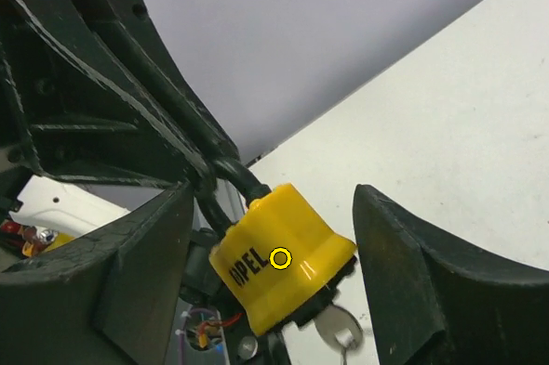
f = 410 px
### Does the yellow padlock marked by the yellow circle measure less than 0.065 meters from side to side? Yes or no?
Yes

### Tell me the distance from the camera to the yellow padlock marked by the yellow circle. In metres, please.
0.144 meters

